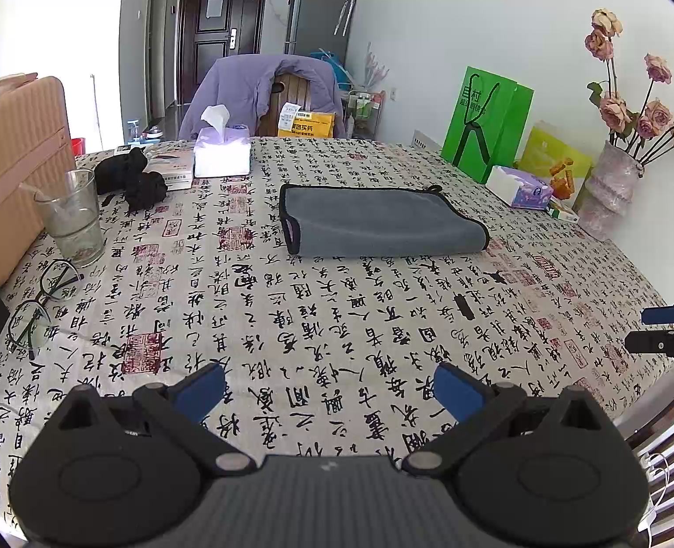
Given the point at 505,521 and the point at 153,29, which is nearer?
the point at 505,521

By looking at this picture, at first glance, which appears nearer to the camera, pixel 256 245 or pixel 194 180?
pixel 256 245

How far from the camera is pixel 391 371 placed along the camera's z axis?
0.974 feet

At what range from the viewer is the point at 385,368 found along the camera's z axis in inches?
11.78

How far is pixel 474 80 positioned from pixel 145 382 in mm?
889

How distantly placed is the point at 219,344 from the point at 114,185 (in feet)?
1.267

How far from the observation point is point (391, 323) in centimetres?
34.5

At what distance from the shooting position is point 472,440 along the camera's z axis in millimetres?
64

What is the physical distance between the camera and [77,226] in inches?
11.84

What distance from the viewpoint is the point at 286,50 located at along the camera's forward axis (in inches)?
104.28

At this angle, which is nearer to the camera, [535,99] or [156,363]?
[156,363]

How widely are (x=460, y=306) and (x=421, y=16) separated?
1.914 metres

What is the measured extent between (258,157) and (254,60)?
2.019 ft

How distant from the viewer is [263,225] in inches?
17.73

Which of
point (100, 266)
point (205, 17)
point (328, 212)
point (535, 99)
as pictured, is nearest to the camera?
point (100, 266)

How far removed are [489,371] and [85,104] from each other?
3181mm

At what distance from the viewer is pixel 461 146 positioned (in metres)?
0.769

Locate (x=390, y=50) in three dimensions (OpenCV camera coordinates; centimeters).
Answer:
(37.8, -154.1, 186.4)

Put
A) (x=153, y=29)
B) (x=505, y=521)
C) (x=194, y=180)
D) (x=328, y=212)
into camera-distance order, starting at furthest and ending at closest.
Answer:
(x=153, y=29) > (x=194, y=180) > (x=328, y=212) > (x=505, y=521)

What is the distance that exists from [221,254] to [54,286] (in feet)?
0.748

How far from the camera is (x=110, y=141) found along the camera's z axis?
2.202 metres

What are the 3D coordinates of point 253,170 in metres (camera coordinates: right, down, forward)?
(-0.159, -0.198, 0.592)

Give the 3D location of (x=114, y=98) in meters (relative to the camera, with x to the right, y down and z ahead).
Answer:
(-1.829, -1.485, 1.976)
